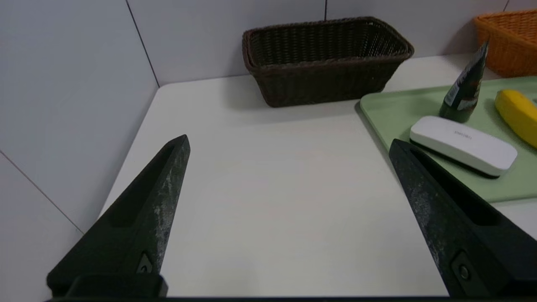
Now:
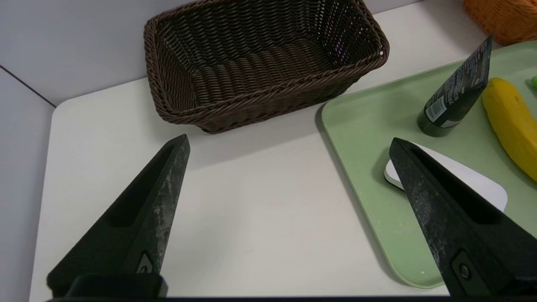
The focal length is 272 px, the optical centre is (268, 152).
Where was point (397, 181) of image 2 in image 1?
[420, 136]
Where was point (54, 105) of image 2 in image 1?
[159, 85]
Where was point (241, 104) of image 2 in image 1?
[305, 66]
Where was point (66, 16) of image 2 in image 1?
[196, 21]
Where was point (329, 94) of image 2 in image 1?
[367, 88]
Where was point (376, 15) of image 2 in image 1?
hidden
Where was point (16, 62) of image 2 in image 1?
[154, 47]
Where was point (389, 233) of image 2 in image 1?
hidden
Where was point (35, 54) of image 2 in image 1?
[166, 44]
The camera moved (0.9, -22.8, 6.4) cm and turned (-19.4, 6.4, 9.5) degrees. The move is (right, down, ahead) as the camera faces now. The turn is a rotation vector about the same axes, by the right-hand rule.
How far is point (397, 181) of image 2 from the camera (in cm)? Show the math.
Same point in image 1: (420, 136)
Lens distortion: small
Without the rotation = (420, 136) rotated by (19.4, -6.4, -9.5) degrees = (382, 17)
Disparity in y = 17 - 181 = -164 px
Pixels from centre = 17 - 152 = -135 px
Depth = (focal length · move down - pixels from centre · move ahead) / disparity = (272 · (-22.8) - (-135) · 6.4) / (-164) = (-6201.6 - (-864)) / (-164) = -5337.6 / (-164) = 32.5 cm
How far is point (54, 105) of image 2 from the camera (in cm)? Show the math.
Same point in image 1: (159, 85)
Lens distortion: small
Without the rotation = (159, 85) rotated by (19.4, -6.4, -9.5) degrees = (81, -6)
Disparity in y = -6 - 105 = -111 px
Pixels from centre = -6 - 152 = -158 px
Depth = (focal length · move down - pixels from centre · move ahead) / disparity = (272 · (-22.8) - (-158) · 6.4) / (-111) = (-6201.6 - (-1011.2)) / (-111) = -5190.4 / (-111) = 46.8 cm
